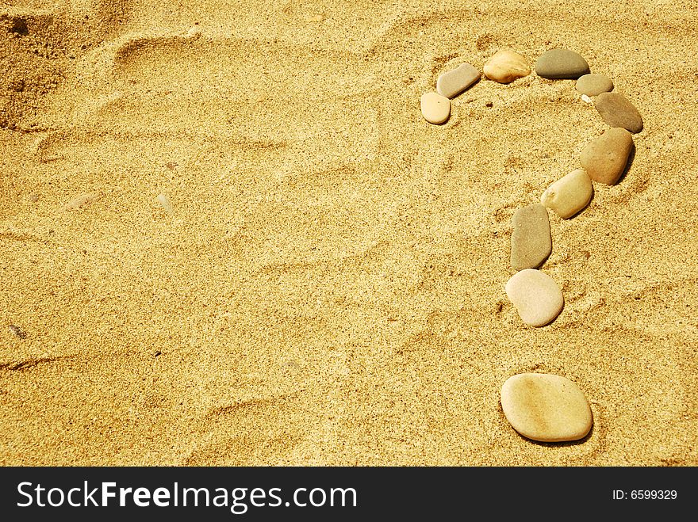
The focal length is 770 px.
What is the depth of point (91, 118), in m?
0.605
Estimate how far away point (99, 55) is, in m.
0.631
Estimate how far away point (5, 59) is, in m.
0.611
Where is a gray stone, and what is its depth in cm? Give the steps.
Position in the image: (531, 237)
Edge pixels: (527, 268), (535, 203)
Span in the image = √((535 − 527)² + (268 − 203)²) = 65 px
Real span ≈ 4.6 cm
Depth = focal length × real span ÷ span in the image = 770 × 4.6 ÷ 65 = 54.5 cm
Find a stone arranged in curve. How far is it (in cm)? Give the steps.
Position in the image: (529, 236)
Edge pixels: (545, 439), (554, 49)
Span in the image = √((554 − 545)² + (439 − 49)²) = 390 px
Real span ≈ 28.1 cm
Depth = focal length × real span ÷ span in the image = 770 × 28.1 ÷ 390 = 55.5 cm
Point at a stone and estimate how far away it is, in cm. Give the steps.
Position in the image: (546, 407)
Edge pixels: (501, 390), (592, 424)
Span in the image = √((592 − 501)² + (424 − 390)²) = 97 px
Real span ≈ 6.2 cm
Depth = focal length × real span ÷ span in the image = 770 × 6.2 ÷ 97 = 49.2 cm
